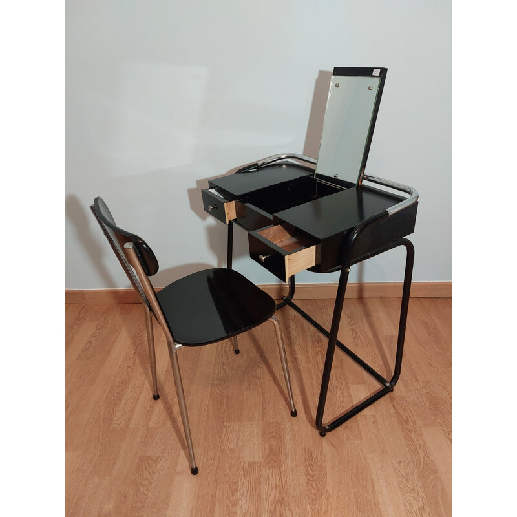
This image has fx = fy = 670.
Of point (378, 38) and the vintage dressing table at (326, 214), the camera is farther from point (378, 38).
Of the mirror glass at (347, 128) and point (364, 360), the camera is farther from point (364, 360).
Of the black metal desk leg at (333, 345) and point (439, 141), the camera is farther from point (439, 141).
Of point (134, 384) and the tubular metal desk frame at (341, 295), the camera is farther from point (134, 384).
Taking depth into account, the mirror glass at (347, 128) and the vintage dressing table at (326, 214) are 0.35 metres apart.
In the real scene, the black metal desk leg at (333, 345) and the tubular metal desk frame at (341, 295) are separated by 0.17 metres, point to point.
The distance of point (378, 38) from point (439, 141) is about 0.48 metres.
